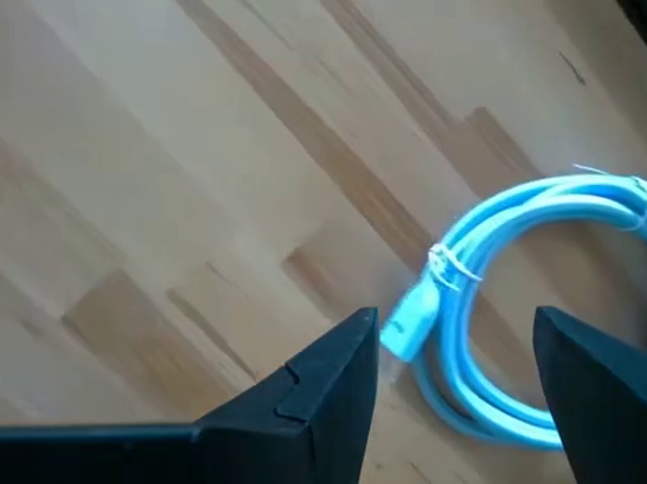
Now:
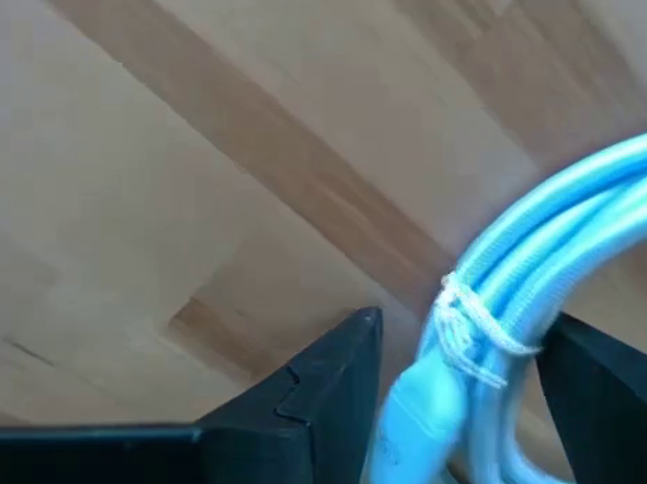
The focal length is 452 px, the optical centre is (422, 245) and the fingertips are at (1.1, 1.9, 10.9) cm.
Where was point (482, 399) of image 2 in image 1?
[448, 303]
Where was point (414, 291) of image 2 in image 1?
[414, 260]
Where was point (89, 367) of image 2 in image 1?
[240, 282]
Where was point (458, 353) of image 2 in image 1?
[439, 276]
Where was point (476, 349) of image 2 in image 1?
[448, 275]
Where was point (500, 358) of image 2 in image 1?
[460, 278]
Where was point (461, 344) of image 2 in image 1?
[441, 272]
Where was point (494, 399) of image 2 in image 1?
[455, 302]
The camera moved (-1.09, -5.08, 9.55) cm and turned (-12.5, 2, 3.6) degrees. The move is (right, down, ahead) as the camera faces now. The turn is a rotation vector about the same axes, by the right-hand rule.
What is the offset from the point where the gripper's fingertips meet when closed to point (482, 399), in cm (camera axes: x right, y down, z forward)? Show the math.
Same point in image 1: (448, 303)
Lens distortion: small
With the camera's turn undone = (448, 303) rotated by (12.5, -2, -3.6) degrees = (433, 203)
Shift in y = 203 − 399 = -196 px
Pixels from centre = 203 − 245 = -42 px
Depth = (focal length × move down − pixels from centre × move ahead) / shift = (452 × (-5.08) − (-42) × 9.55) / (-196) = (-2296.16 − (-401.1)) / (-196) = -1895.06 / (-196) = 9.7 cm
Right of the camera = (x − centre x) × depth / focal length = (482 − 422) × 9.7 / 452 = 1.3 cm
Down from the camera = (y − centre y) × depth / focal length = (399 − 245) × 9.7 / 452 = 3.3 cm
Offset = (right, down, depth) − fingertips = (1.3, 3.3, 9.7) − (1.1, 1.9, 10.9) = (0.2, 1.4, -1.2) cm
Would the fingertips close on that exact spot? yes
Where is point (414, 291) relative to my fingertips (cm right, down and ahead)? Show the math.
Same point in image 1: (414, 260)
Lens distortion: small
With the camera's turn undone = (414, 260) rotated by (12.5, -2, -3.6) degrees = (396, 161)
Shift in y = 161 − 291 = -130 px
Pixels from centre = 161 − 245 = -84 px
Depth = (focal length × move down − pixels from centre × move ahead) / shift = (452 × (-5.08) − (-84) × 9.55) / (-130) = (-2296.16 − (-802.2)) / (-130) = -1493.96 / (-130) = 11.5 cm
Right of the camera = (x − centre x) × depth / focal length = (414 − 422) × 11.5 / 452 = -0.2 cm
Down from the camera = (y − centre y) × depth / focal length = (291 − 245) × 11.5 / 452 = 1.2 cm
Offset = (right, down, depth) − fingertips = (-0.2, 1.2, 11.5) − (1.1, 1.9, 10.9) = (-1.3, -0.7, 0.6) cm
Would the fingertips close on that exact spot? maybe
